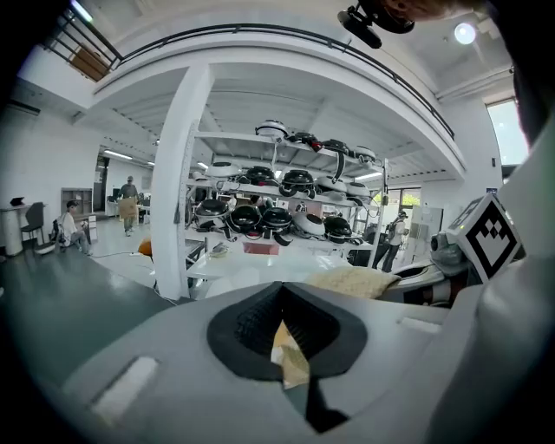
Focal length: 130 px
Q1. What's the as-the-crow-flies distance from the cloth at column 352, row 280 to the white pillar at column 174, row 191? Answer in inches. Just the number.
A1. 48.2

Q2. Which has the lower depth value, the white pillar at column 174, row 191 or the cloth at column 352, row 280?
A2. cloth

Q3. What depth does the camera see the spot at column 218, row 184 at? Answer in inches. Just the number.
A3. 35.9

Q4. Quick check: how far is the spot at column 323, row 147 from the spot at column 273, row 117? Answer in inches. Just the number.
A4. 59.1

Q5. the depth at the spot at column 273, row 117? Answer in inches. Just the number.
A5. 76.3

